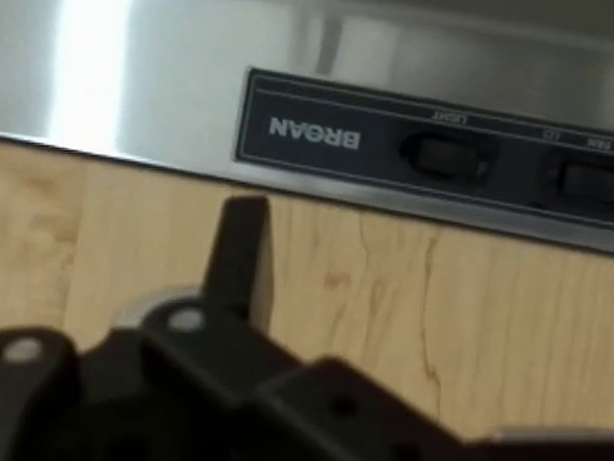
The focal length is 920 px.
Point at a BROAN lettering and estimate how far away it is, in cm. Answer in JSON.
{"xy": [291, 129], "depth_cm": 29.3}
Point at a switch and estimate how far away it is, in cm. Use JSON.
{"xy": [587, 183], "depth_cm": 28.0}
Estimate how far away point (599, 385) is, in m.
0.287
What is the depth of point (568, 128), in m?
0.284
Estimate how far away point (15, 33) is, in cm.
30.1
